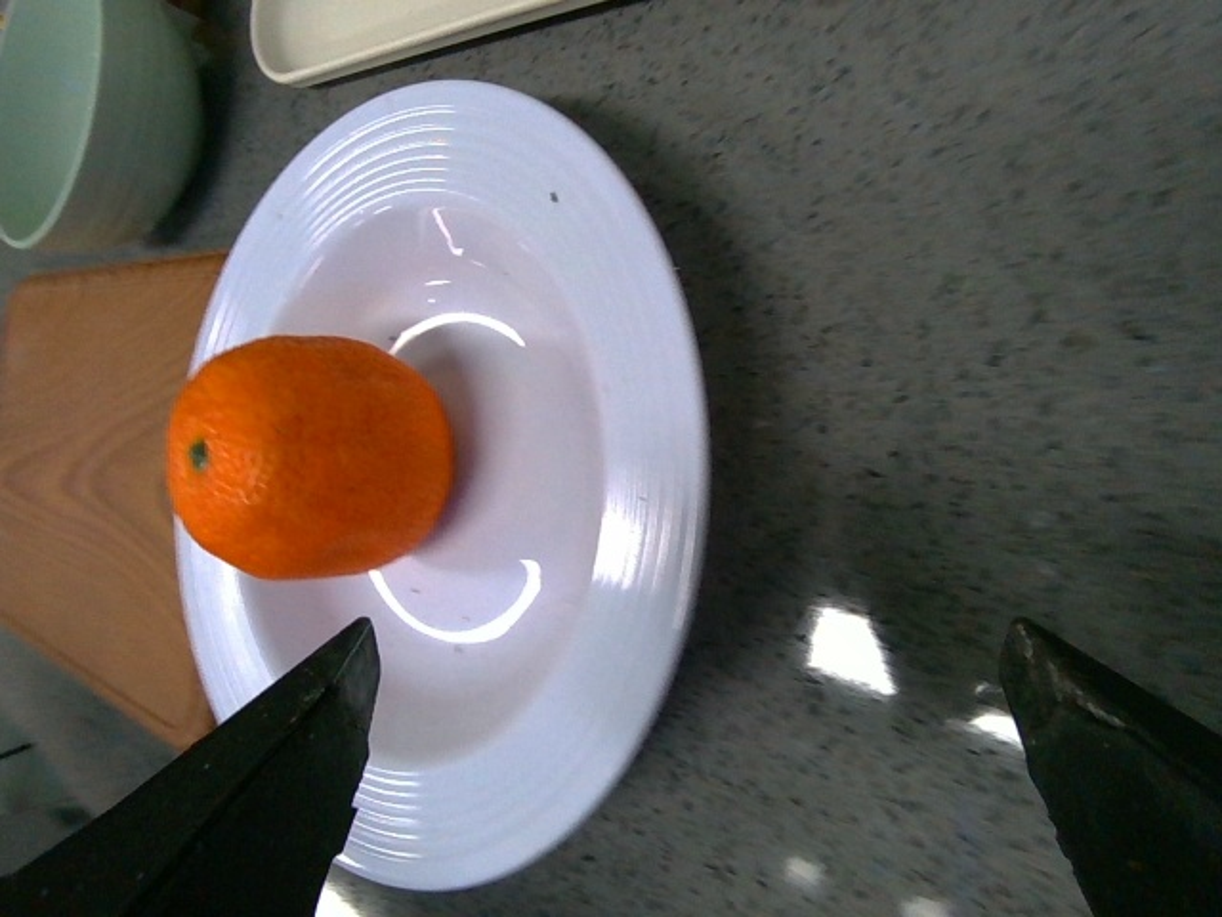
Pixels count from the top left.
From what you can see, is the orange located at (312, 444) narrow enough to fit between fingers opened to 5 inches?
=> Yep.
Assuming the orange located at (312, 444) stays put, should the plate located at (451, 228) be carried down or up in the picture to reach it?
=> Down.
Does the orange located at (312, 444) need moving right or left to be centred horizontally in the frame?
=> Right.
